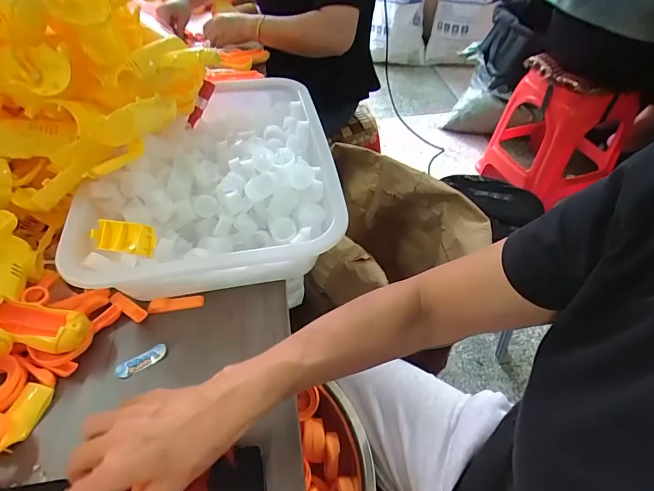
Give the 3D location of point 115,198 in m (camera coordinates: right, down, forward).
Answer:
(-0.244, -0.055, 0.453)

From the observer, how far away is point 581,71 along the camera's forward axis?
1252mm

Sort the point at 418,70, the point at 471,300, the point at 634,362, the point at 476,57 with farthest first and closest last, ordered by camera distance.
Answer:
the point at 418,70 > the point at 476,57 > the point at 471,300 > the point at 634,362

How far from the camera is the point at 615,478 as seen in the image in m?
0.20

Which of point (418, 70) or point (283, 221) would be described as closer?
point (283, 221)

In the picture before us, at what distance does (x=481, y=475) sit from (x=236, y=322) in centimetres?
29.7

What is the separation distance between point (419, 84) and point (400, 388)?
1934 millimetres

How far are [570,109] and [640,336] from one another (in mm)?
1321

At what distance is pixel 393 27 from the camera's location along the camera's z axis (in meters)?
2.00

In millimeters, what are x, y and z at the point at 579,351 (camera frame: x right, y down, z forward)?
(161, 67, 249)

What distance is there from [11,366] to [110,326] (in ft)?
0.31

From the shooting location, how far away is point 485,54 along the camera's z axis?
1.78 meters

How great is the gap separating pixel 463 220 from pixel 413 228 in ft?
0.41

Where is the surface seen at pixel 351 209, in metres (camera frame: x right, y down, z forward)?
(0.055, -0.082, 0.885)

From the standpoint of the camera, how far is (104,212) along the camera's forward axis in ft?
1.49

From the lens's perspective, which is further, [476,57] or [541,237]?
[476,57]

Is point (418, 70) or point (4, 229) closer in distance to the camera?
point (4, 229)

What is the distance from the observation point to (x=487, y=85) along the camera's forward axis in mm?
1729

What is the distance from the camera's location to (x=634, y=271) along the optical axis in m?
0.22

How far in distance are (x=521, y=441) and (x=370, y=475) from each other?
30.1 cm

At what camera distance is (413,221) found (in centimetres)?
79.8

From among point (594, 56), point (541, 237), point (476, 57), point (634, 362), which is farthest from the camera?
point (476, 57)

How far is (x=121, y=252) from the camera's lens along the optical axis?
403 millimetres
